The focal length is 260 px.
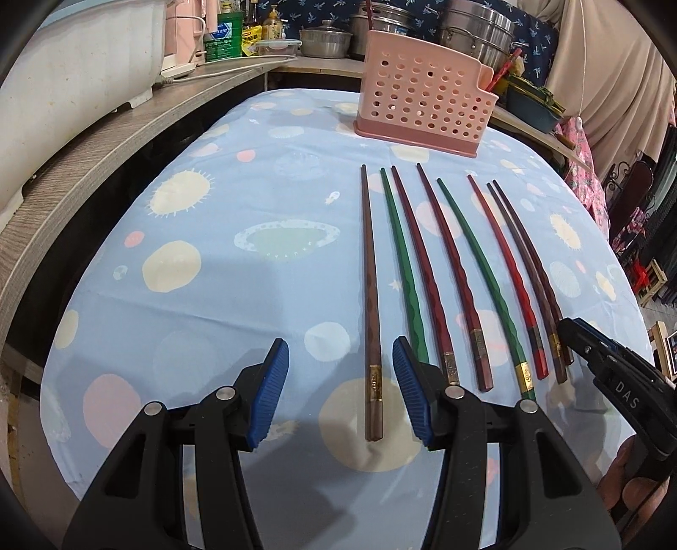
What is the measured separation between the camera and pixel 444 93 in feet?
0.81

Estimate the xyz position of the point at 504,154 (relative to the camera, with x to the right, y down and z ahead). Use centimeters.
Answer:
(29.8, -21.7, 36.6)

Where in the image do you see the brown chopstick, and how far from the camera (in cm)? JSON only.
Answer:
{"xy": [370, 296], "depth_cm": 15.9}

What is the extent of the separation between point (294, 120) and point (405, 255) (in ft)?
0.89

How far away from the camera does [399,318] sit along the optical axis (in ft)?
0.50

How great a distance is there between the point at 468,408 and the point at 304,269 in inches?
5.01

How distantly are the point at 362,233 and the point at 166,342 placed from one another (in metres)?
0.15

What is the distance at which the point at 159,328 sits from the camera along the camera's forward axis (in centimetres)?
12.8

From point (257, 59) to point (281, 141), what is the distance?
1.465 feet

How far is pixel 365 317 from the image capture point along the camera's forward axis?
0.15 m

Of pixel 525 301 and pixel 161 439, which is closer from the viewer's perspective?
pixel 161 439

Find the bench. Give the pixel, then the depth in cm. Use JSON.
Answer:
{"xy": [203, 296], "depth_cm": 14.6}

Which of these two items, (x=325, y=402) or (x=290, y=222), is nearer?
(x=325, y=402)

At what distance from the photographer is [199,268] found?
0.16 meters

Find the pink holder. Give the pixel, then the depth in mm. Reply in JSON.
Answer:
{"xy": [419, 114], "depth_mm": 279}

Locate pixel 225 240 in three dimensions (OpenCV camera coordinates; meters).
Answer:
(-0.083, -0.025, 0.175)

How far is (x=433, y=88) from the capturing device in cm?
24.4

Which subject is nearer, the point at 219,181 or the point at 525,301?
the point at 525,301

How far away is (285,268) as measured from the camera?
0.543 ft

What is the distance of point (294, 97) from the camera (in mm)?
402
